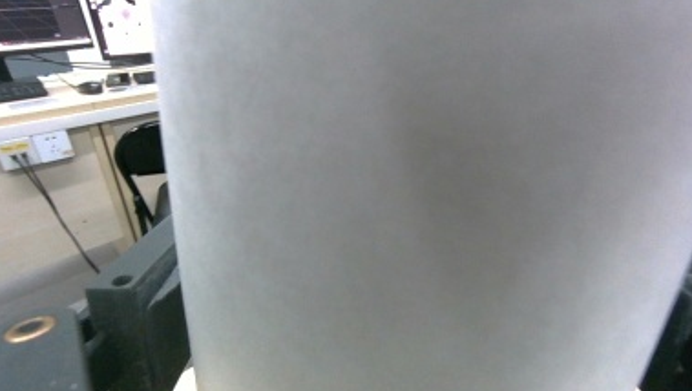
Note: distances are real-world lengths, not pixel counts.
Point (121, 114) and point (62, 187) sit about 0.3 meters from each other.
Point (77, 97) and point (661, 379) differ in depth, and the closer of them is point (661, 379).
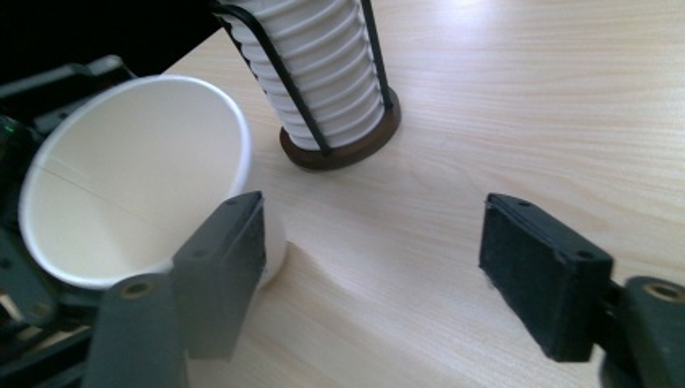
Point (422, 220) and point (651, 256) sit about 0.1 meters from each other.
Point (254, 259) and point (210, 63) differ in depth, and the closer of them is point (254, 259).
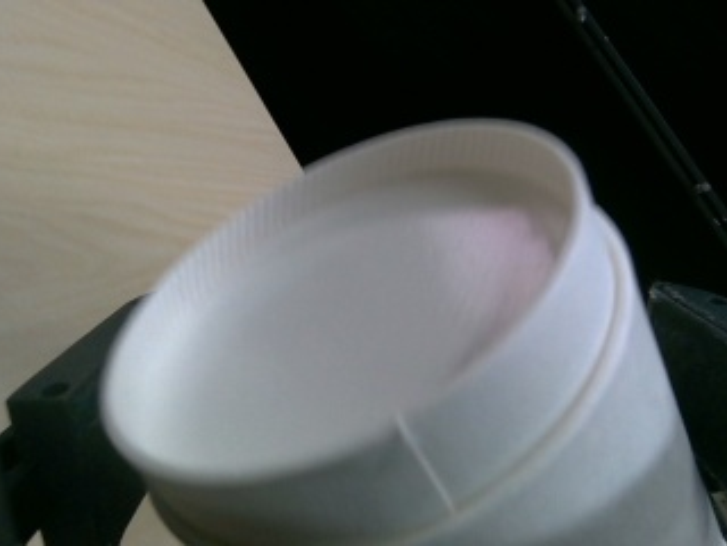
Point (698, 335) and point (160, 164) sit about 0.3 meters from each other.
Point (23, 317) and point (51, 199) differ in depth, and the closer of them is point (23, 317).
